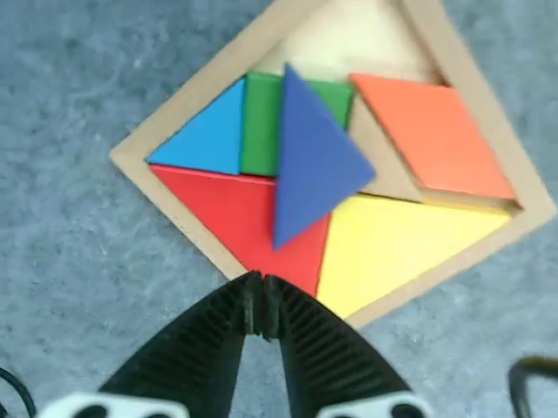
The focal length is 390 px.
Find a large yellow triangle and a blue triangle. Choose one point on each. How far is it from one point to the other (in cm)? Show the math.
Large yellow triangle: pixel (384, 241), depth ≈ 15.3 cm
Blue triangle: pixel (324, 169), depth ≈ 13.7 cm
Difference across the image ≈ 3.6 cm
Depth difference = 15.3 − 13.7 = 1.6 cm
Distance = √(difference across the image² + depth difference²) = √(3.6² + 1.6²) = 3.9 cm
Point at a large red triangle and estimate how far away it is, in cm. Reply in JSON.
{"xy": [233, 205], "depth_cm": 14.9}
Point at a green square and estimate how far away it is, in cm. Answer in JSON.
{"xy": [264, 87], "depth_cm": 13.1}
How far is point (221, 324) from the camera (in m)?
0.100
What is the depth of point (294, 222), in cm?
14.6
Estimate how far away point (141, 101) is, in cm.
14.4
